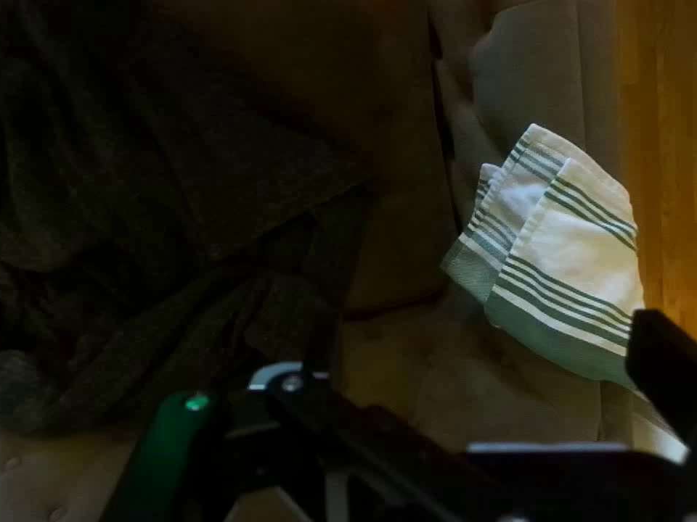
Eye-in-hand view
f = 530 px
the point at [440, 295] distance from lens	37.7 inches
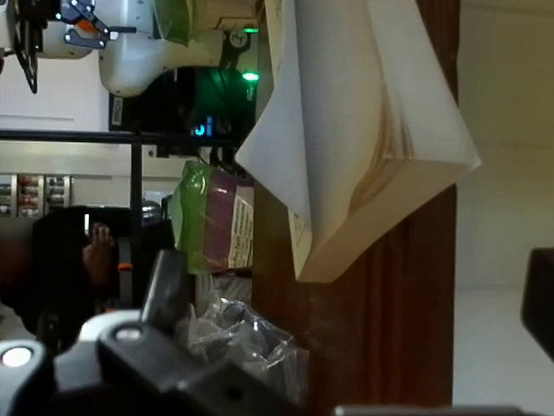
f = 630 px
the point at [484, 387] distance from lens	14.8 inches
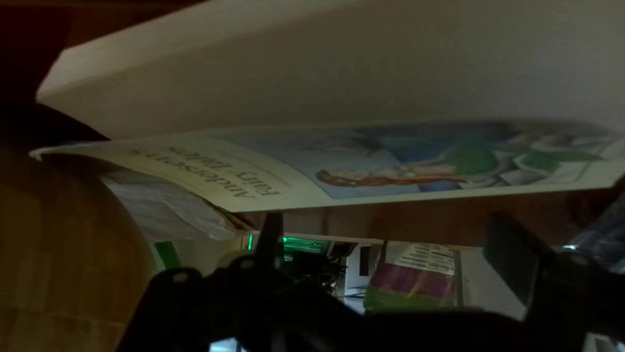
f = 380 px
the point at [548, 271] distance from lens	4.3 inches
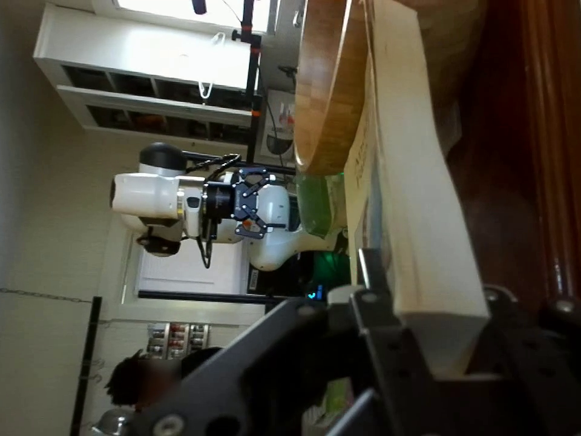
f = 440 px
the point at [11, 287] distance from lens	111.6 inches
